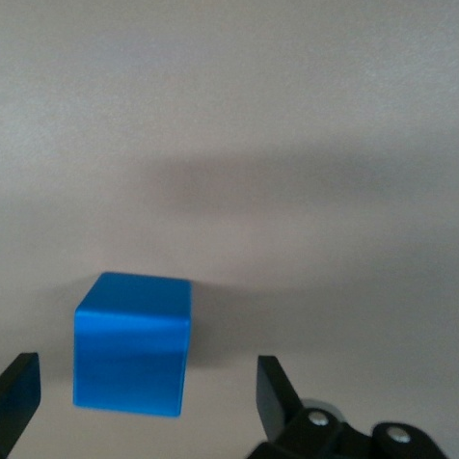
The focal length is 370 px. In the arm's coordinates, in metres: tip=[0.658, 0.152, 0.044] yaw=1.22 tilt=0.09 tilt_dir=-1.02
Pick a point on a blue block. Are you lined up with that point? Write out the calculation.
Blue block: pixel (133, 344)
Spot straight below the gripper: (152, 364)
Error right in the picture ≈ -0.007 m
Error up in the picture ≈ 0.012 m
Picture right, in the arm's axes = (cos(yaw), sin(yaw)) = (cos(1.22), sin(1.22)) = (0.344, 0.939)
Picture up, in the arm's axes = (-sin(yaw), cos(yaw)) = (-0.939, 0.344)
Move = error right * picture right + error up * picture up = -0.007 * (0.344, 0.939) + 0.012 * (-0.939, 0.344) = (-0.014, -0.002) m
Goal = tip + move = (0.658, 0.152) + (-0.014, -0.002) = (0.644, 0.150) m
Length of the move = sqrt((-0.014)^2 + (-0.002)^2) = 0.014 m
Lined up (within 0.02 m)? 0.014 < 0.02, so yes
